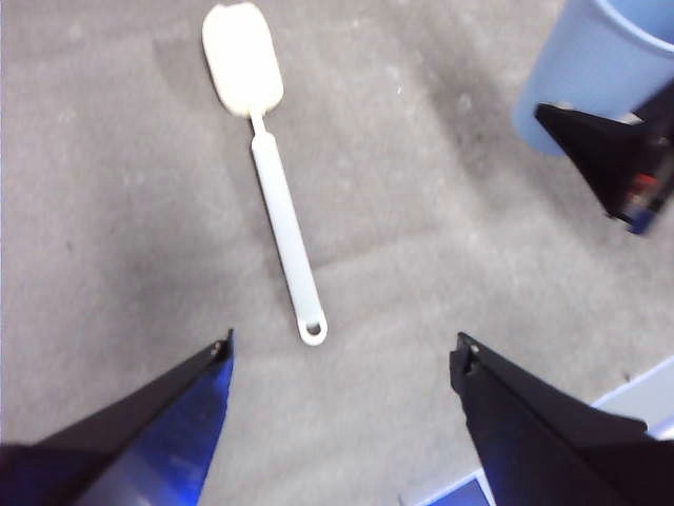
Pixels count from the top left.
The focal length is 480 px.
**Robot, how far are your fingertips from the brush handle near (312, 324)? I need it in inches. Tell me briefly.**
The gap from the gripper tips to the brush handle near (312, 324) is around 8.5 inches.

